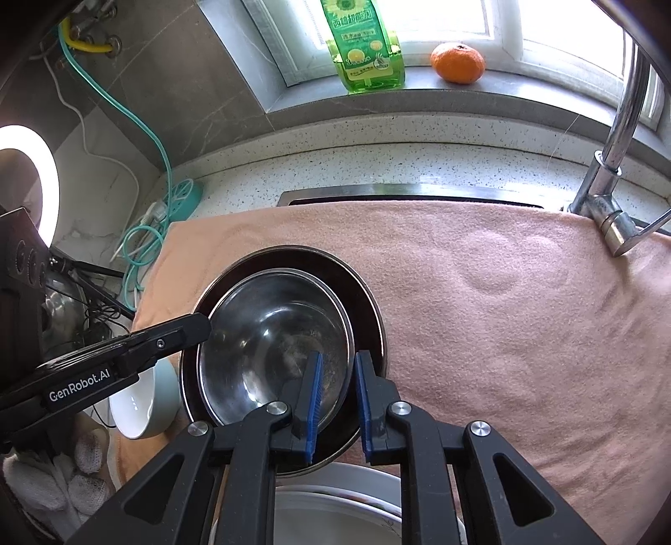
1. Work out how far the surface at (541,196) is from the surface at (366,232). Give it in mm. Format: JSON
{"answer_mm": 235}
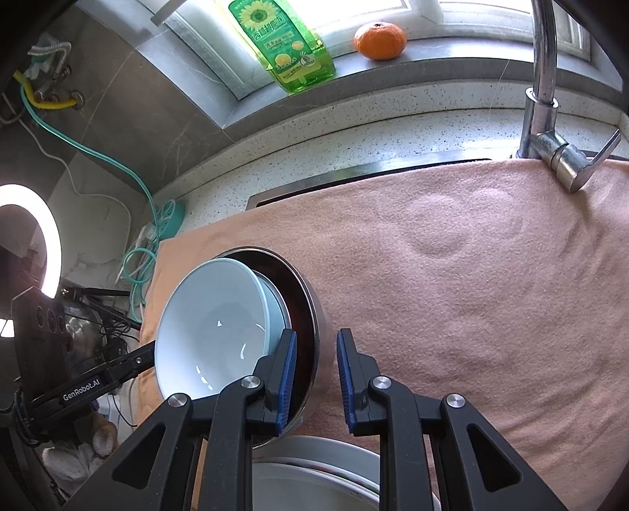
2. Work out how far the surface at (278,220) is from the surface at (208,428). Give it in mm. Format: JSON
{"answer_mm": 234}
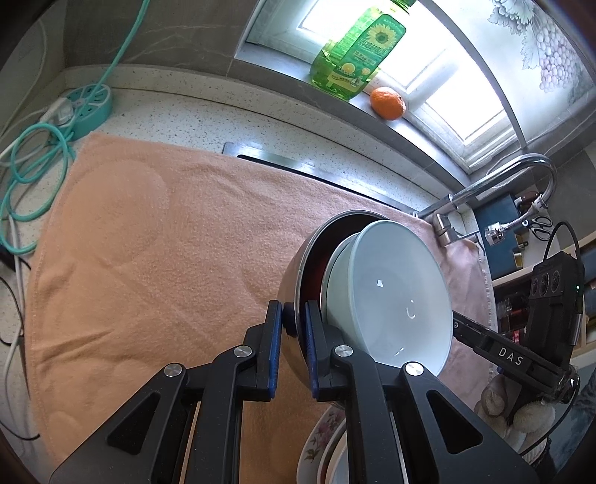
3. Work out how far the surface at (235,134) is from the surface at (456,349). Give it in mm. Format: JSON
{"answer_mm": 532}
